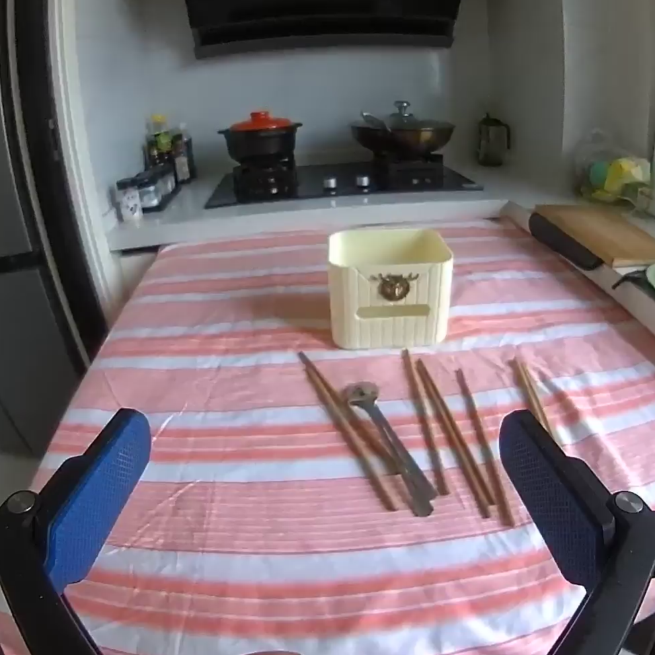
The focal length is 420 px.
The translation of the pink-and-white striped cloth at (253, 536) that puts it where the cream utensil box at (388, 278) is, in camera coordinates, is 14.1 cm right, 23.2 cm up and 19.1 cm forward.
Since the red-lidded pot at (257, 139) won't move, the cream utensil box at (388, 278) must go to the left in the image to meet it.
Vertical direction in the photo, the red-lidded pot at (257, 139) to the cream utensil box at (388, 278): down.
